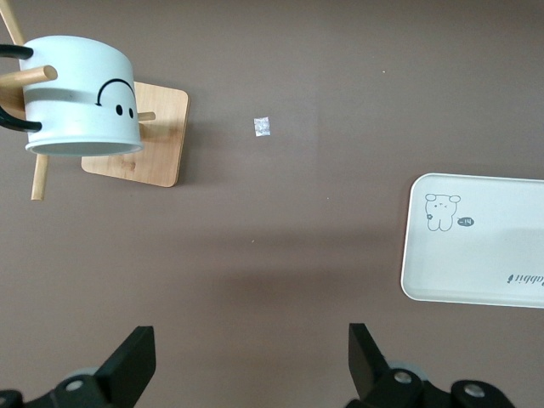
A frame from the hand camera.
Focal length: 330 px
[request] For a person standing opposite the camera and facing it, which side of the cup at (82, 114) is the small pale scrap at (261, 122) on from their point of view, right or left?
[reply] Left
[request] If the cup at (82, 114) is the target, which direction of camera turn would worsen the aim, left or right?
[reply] Right
